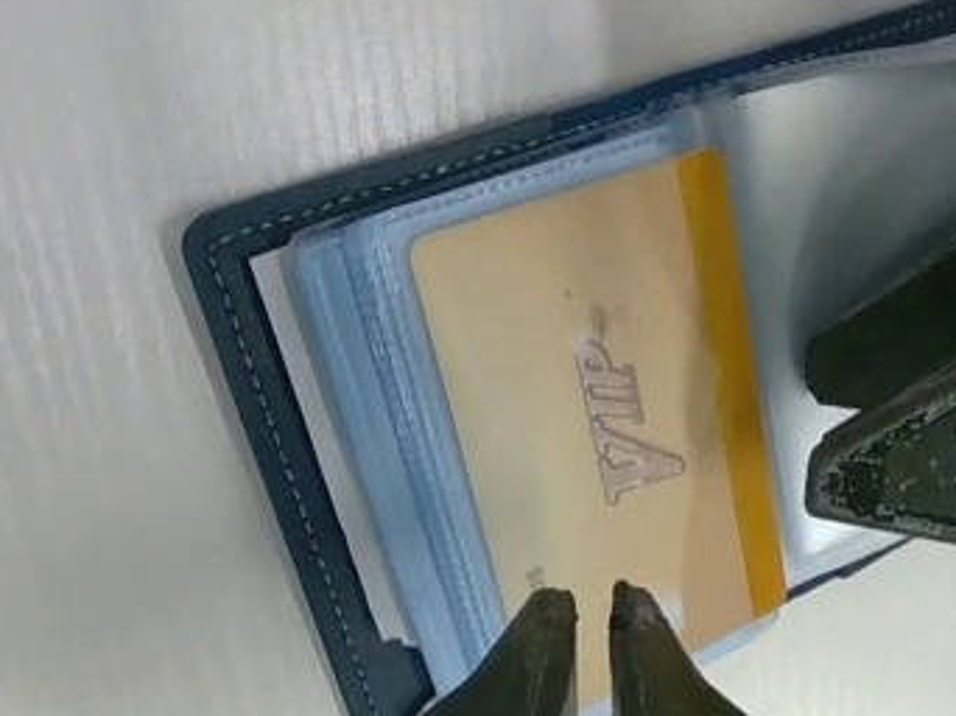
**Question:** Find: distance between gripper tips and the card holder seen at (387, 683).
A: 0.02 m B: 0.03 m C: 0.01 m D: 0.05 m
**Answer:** D

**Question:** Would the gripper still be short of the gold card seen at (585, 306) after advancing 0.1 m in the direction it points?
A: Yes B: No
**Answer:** B

